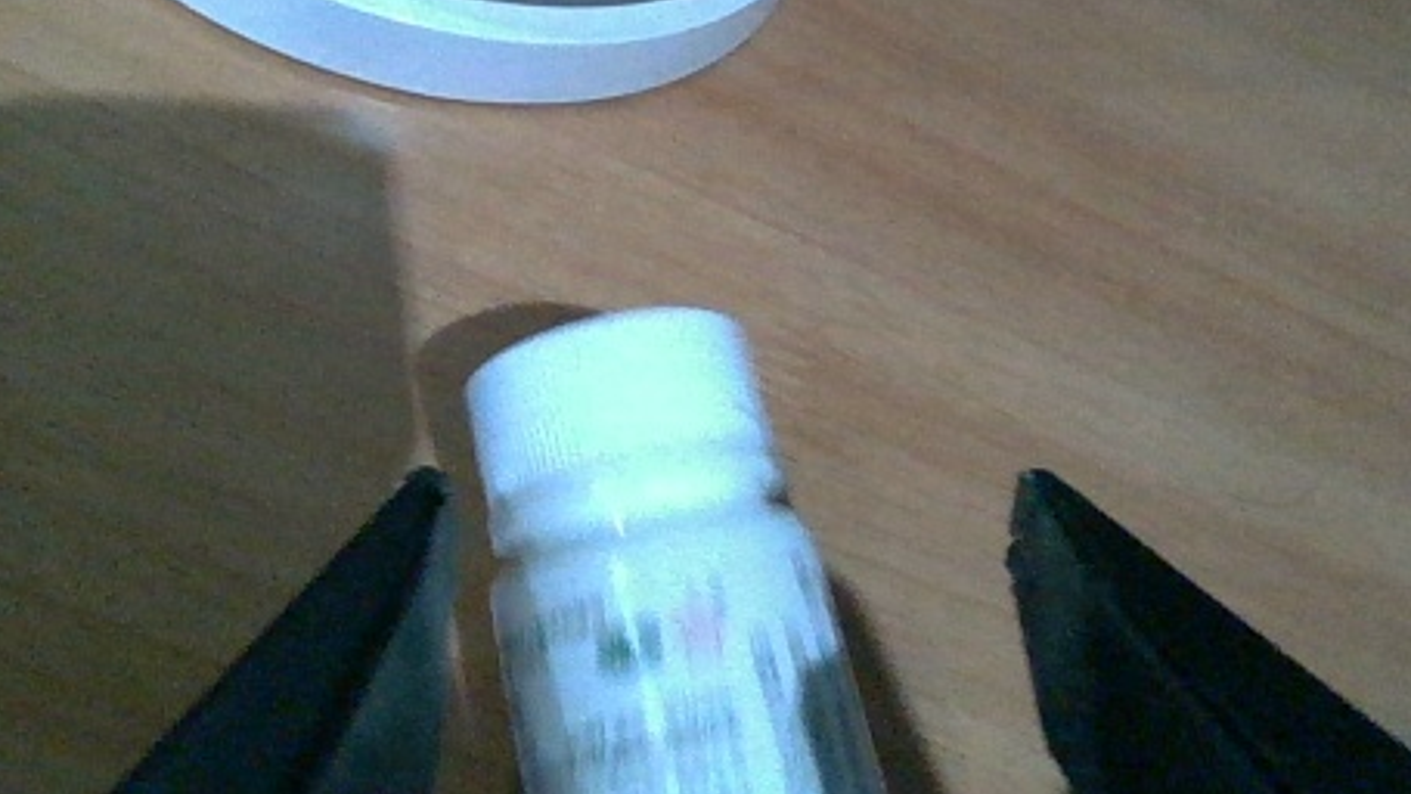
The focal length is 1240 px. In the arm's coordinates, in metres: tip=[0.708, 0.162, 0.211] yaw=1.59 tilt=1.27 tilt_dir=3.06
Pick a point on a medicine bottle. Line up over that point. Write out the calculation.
Medicine bottle: at (671, 690)
Going straight down, the gripper lands at: (649, 601)
Offset right in the image ≈ 0.003 m
Offset up in the image ≈ -0.008 m
Image right, in the arm's axes = (cos(yaw), sin(yaw)) = (cos(1.59), sin(1.59)) = (-0.019, 1.000)
Image up, in the arm's axes = (-sin(yaw), cos(yaw)) = (-1.000, -0.019)
Move = offset right · image right + offset up · image up = 0.003 · (-0.019, 1.000) + (-0.008) · (-1.000, -0.019) = (0.008, 0.003) m
New position = tip + move = (0.708, 0.162) + (0.008, 0.003) = (0.716, 0.165) m
Distance to move = √(0.008² + 0.003²) = 0.009 m
Lined up before moving (within 0.02 m)? 0.009 < 0.02, so yes
